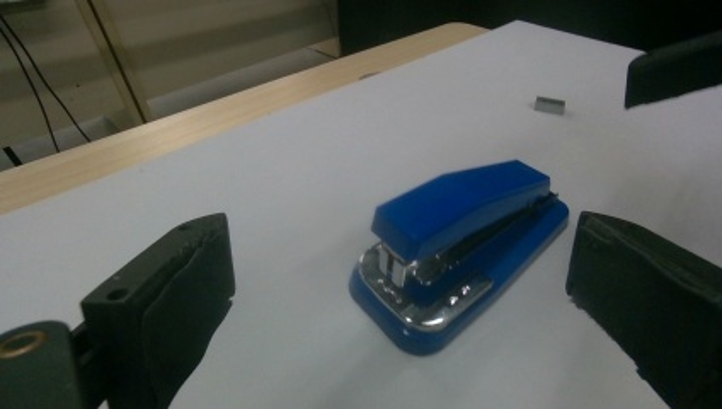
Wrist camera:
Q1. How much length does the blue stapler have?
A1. Around 0.112m.

